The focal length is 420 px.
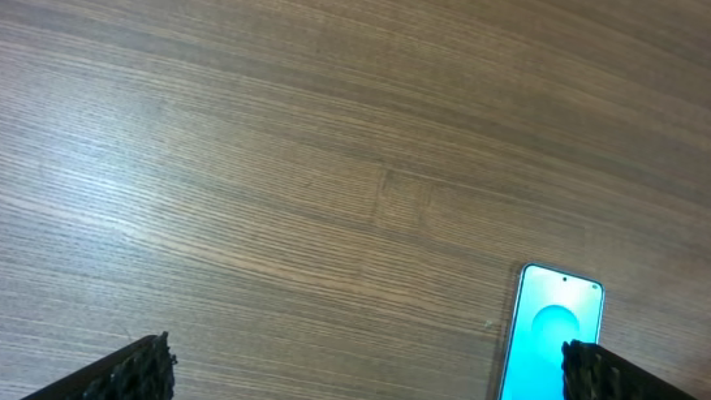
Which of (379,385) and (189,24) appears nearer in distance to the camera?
(379,385)

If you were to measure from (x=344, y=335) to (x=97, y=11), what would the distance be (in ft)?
0.955

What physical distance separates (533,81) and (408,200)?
0.506 ft

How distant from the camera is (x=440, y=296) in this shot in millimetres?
308

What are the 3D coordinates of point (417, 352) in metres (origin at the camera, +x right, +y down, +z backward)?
(0.045, 0.110, -0.298)

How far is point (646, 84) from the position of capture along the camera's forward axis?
1.216 ft

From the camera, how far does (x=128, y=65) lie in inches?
12.17

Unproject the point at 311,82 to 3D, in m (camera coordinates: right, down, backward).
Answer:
(-0.033, -0.089, -0.326)

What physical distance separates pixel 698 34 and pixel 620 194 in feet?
0.629

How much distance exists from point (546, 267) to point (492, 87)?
15.2 centimetres

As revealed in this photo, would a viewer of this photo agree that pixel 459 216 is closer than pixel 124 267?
No

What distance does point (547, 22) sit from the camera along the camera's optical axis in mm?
367

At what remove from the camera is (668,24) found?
0.386 metres

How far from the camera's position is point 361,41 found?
0.338m

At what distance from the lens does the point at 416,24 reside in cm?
34.8

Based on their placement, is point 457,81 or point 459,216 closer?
point 459,216

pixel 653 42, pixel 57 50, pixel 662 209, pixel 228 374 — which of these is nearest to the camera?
pixel 228 374

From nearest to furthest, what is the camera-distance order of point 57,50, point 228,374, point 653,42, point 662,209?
1. point 228,374
2. point 57,50
3. point 662,209
4. point 653,42

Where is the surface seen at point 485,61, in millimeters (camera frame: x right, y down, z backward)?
(109, -115, -351)

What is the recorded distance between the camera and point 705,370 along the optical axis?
326 millimetres

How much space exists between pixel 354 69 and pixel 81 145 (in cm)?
20.0

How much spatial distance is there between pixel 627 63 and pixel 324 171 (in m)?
0.293

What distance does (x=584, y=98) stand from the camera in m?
0.358
